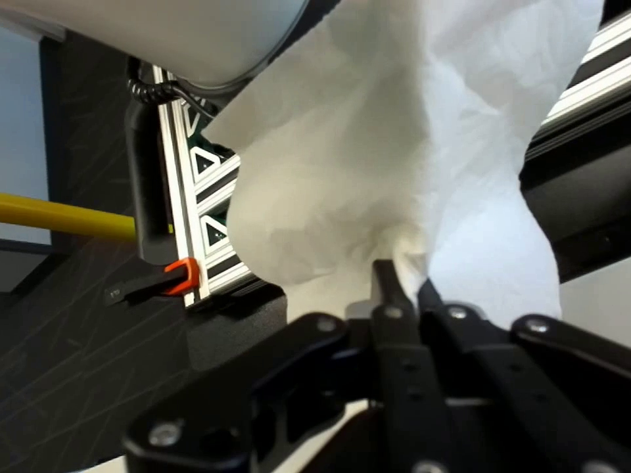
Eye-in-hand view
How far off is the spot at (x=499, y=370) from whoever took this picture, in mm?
That's 96 mm.
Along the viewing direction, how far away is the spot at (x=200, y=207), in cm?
Roughly 46.2 cm.
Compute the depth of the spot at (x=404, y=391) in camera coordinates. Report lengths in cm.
Roughly 9.0 cm.
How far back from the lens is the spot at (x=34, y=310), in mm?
Somewhere near 3035 mm.
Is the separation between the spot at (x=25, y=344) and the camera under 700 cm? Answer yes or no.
yes
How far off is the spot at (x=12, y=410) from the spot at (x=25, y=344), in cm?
Close to 42.2 cm.
